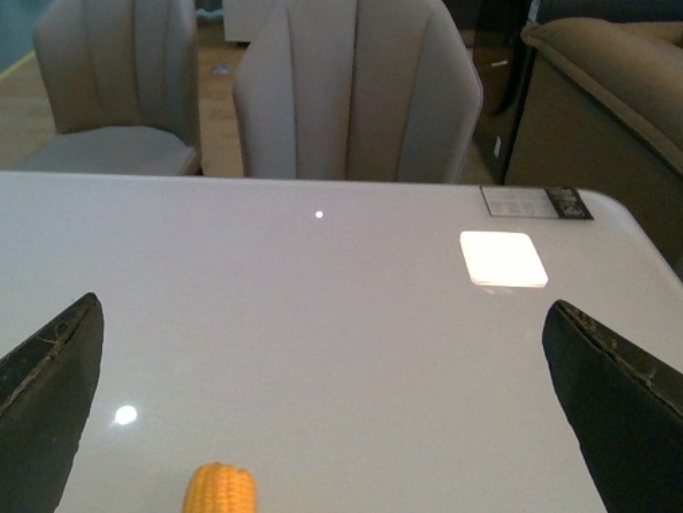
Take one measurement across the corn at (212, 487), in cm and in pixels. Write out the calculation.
True span ≈ 4.6 cm
Opposite edges: (188, 487), (254, 487)
Span in the image = 254 - 188 = 66 px
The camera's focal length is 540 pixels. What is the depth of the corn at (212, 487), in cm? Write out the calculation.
Distance = focal length × true span / span in the image = 540 × 4.6 / 66 = 37.6 cm
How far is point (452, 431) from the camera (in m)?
0.47
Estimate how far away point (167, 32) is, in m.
1.26
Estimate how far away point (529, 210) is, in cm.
78.1
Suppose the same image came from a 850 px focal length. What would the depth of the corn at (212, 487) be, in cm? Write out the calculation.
Distance = focal length × true span / span in the image = 850 × 4.6 / 66 = 59.2 cm
